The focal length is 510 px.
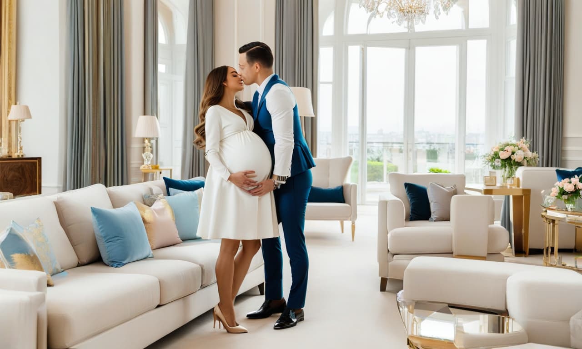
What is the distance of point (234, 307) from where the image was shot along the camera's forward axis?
328cm

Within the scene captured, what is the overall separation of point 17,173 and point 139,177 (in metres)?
1.66

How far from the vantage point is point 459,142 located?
8008 millimetres

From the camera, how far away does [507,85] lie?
7602 mm

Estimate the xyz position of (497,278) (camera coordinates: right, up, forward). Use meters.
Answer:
(1.03, -0.52, 2.55)

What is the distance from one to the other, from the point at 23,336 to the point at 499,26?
7.64 meters

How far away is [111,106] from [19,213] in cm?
379

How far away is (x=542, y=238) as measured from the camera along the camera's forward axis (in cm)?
509

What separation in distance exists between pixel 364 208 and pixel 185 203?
17.3 ft

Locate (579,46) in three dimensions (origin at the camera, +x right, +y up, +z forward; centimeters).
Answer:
(363, 161, 644)

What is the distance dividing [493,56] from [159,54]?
4906 millimetres

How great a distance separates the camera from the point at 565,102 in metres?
6.63

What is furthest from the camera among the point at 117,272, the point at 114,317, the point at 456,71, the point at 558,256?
the point at 456,71

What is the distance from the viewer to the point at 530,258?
493cm

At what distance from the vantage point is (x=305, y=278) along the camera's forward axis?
294 centimetres

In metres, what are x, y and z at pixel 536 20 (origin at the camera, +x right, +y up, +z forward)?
(3.23, 2.03, 6.74)

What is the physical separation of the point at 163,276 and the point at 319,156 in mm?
6119

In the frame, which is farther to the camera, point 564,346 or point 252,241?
point 252,241

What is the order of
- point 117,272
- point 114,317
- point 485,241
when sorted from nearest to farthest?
point 114,317 → point 117,272 → point 485,241

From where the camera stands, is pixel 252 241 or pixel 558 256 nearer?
pixel 252 241

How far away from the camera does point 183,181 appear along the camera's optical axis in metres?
3.65

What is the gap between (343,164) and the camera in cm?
609

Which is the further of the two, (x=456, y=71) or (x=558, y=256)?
(x=456, y=71)
